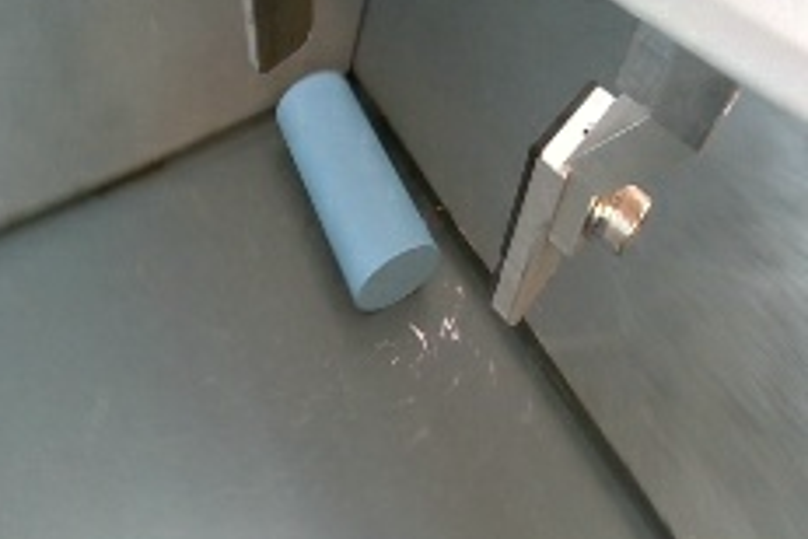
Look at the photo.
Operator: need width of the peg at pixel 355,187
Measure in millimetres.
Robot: The true width of the peg at pixel 355,187 is 41 millimetres.
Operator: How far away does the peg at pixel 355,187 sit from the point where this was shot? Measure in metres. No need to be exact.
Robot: The depth of the peg at pixel 355,187 is 0.26 metres.
